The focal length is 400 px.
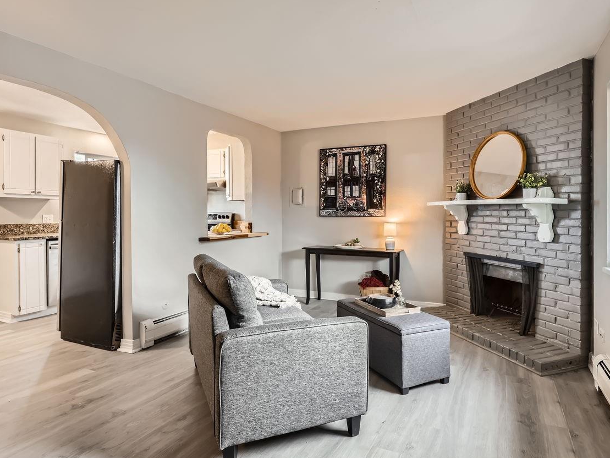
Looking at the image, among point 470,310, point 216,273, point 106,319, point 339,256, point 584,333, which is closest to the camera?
point 216,273

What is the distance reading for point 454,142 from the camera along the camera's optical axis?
466 centimetres

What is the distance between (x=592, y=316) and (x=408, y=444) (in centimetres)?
203

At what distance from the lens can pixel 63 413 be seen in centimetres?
255

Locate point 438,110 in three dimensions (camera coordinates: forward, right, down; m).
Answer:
(4.67, 1.60, -1.42)

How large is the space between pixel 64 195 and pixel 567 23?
4.46 metres

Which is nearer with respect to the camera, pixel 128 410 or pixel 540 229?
pixel 128 410

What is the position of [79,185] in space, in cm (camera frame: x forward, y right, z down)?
(388, -214, -42)

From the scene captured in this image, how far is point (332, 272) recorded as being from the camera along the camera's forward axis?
222 inches

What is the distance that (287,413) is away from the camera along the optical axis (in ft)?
6.76

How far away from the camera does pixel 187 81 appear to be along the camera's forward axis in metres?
3.73

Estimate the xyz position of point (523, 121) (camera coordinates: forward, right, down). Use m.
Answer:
(3.67, 2.08, -1.02)

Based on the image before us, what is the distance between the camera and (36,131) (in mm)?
5319

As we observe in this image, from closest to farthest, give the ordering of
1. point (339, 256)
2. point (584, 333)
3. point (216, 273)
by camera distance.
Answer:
point (216, 273) < point (584, 333) < point (339, 256)

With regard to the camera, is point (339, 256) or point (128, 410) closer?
point (128, 410)

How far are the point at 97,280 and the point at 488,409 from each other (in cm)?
336

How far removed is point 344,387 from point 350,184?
367cm

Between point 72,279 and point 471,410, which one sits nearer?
point 471,410

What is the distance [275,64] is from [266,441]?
2.72 m

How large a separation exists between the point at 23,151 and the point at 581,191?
5.97m

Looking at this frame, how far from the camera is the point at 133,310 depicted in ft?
12.2

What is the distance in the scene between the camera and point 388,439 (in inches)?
85.4

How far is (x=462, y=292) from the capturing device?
4.54 metres
